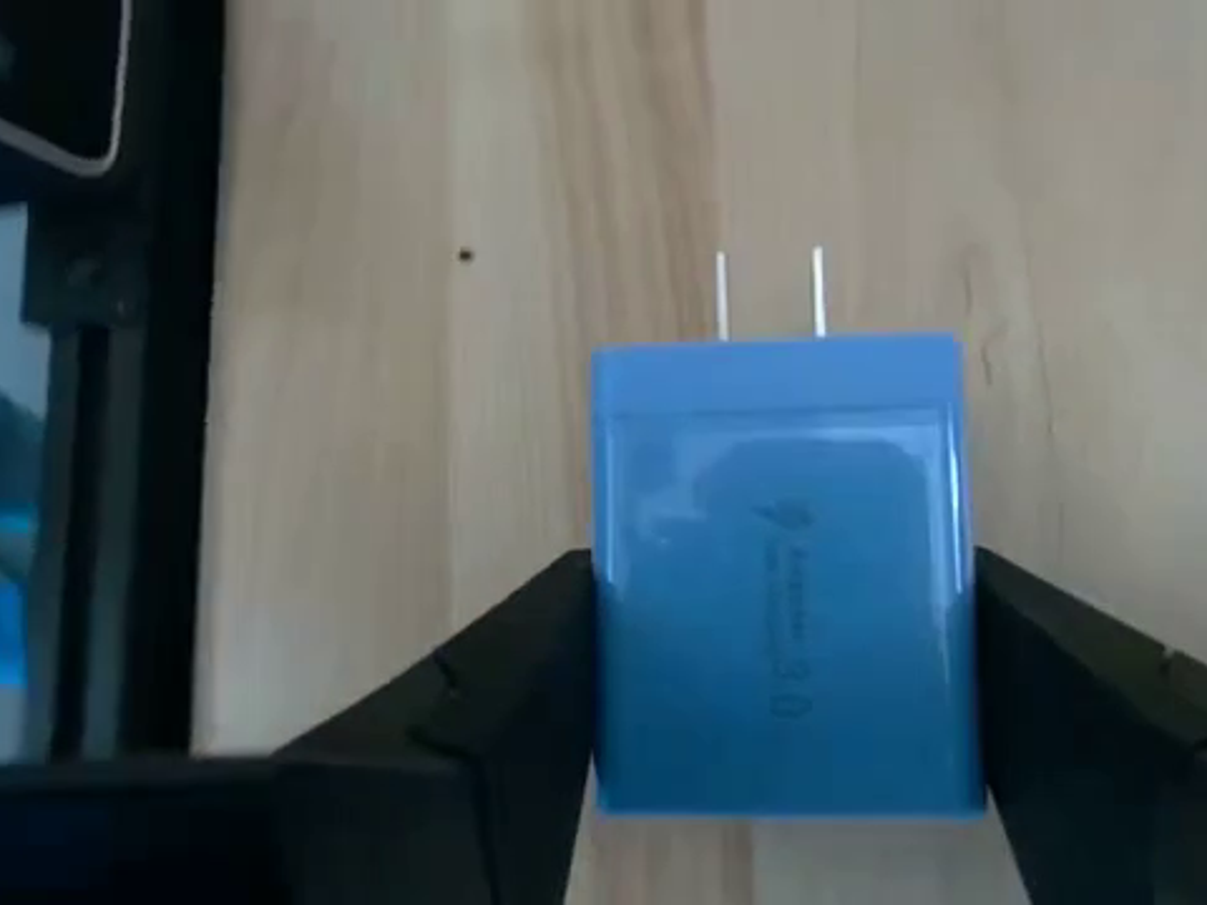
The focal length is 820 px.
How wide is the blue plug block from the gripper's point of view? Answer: Approximately 42 mm.
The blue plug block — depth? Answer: Approximately 92 mm.
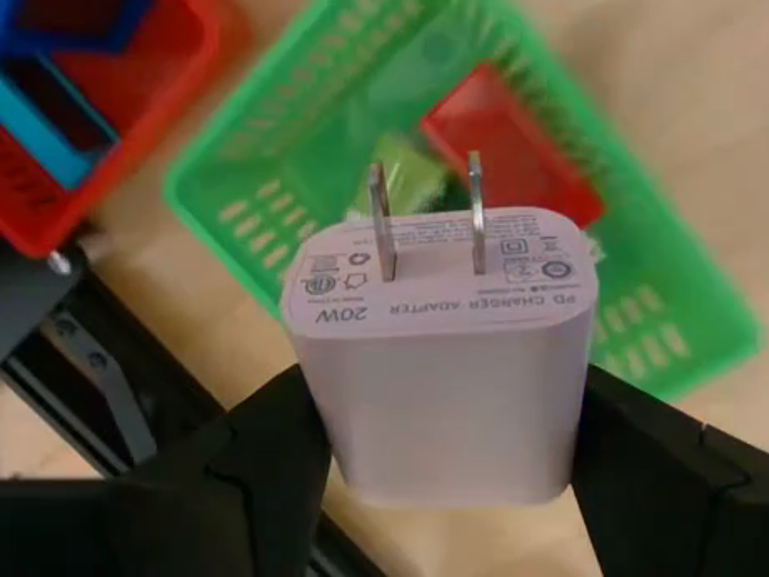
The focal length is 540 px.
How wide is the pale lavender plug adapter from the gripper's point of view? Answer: Approximately 40 mm.
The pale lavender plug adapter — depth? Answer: Approximately 69 mm.
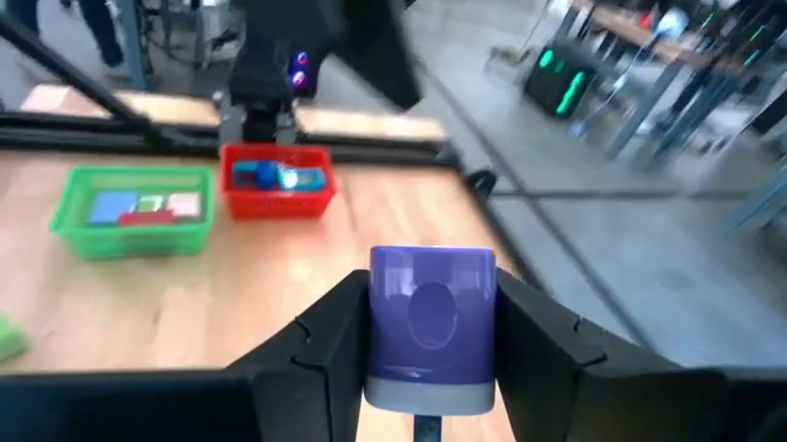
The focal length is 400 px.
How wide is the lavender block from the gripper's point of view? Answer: Approximately 26 mm.
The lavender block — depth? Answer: Approximately 86 mm.
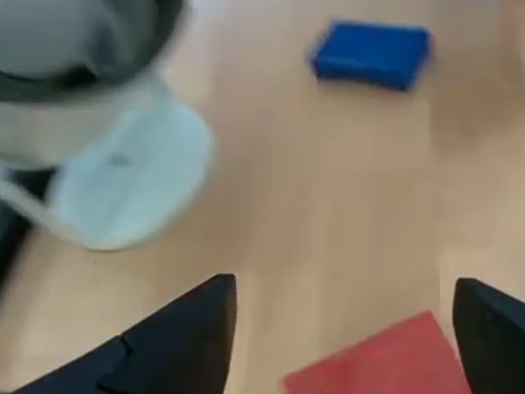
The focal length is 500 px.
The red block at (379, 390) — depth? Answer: Approximately 173 mm.
